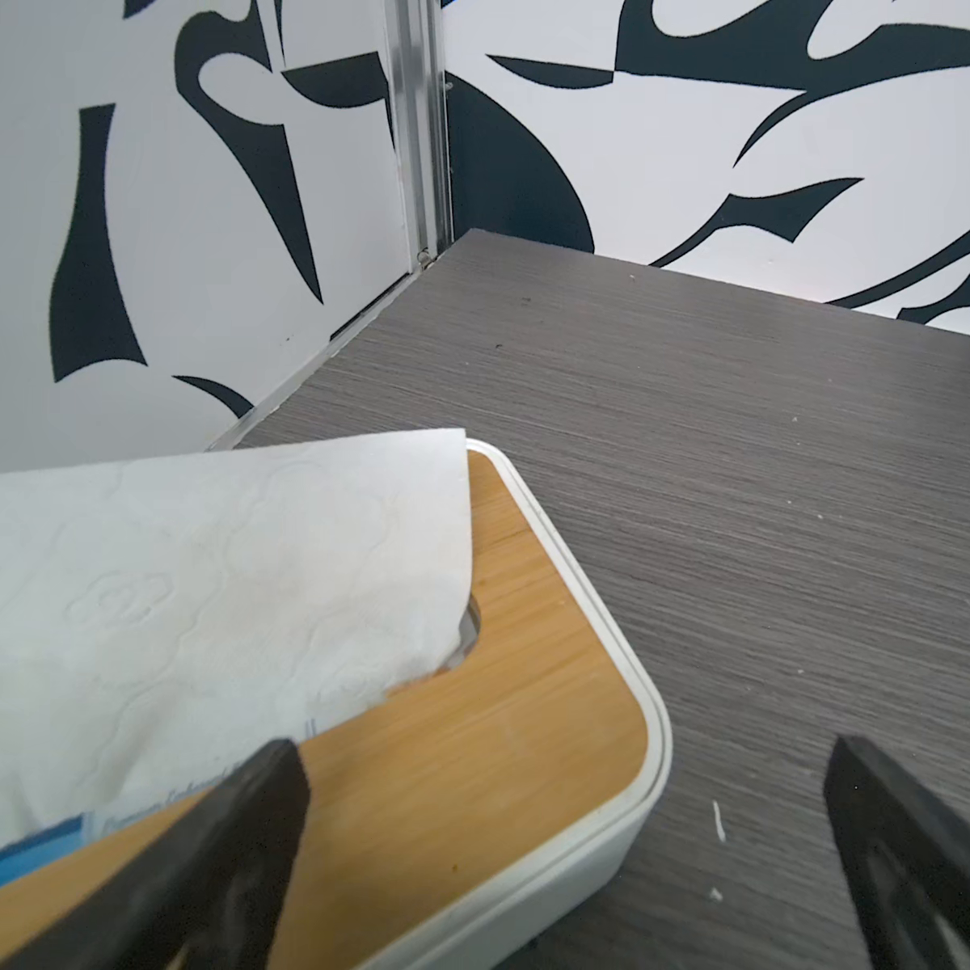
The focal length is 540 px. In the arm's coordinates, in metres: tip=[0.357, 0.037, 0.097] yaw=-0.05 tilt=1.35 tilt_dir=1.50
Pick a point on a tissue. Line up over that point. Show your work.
Tissue: pixel (102, 588)
Going straight down, the gripper lands at: (545, 834)
Error right in the picture ≈ -0.098 m
Error up in the picture ≈ 0.035 m
Picture right, in the arm's axes = (cos(yaw), sin(yaw)) = (cos(-0.05), sin(-0.05)) = (0.999, -0.050)
Picture up, in the arm's axes = (-sin(yaw), cos(yaw)) = (0.050, 0.999)
Move = error right * picture right + error up * picture up = -0.098 * (0.999, -0.050) + 0.035 * (0.050, 0.999) = (-0.096, 0.040) m
New position = tip + move = (0.357, 0.037) + (-0.096, 0.040) = (0.261, 0.077) m
Distance to move = sqrt((-0.096)^2 + 0.040^2) = 0.104 m
Already lined up (within 0.02 m)? 0.104 >= 0.02, so no
